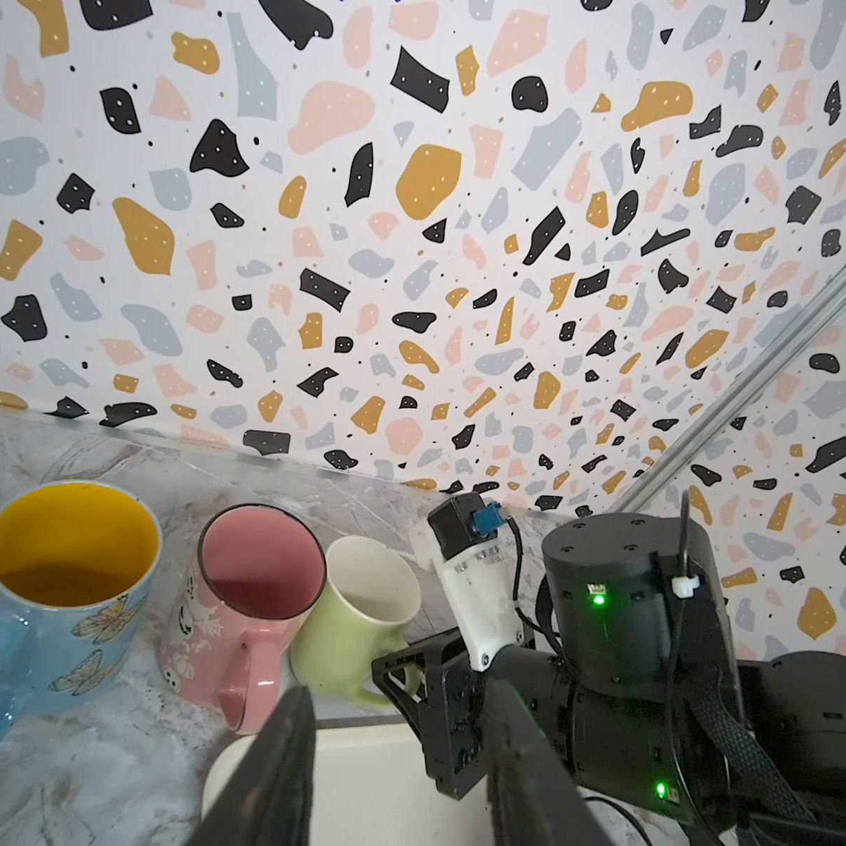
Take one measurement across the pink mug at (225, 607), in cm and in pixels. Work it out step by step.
Actual size ≈ 7.5 cm
Edge pixels: (183, 590), (295, 635)
Size in pixels = √((295 − 183)² + (635 − 590)²) = 121 px
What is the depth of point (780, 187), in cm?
56.3
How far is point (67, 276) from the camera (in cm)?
40.9
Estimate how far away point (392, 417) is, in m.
0.618
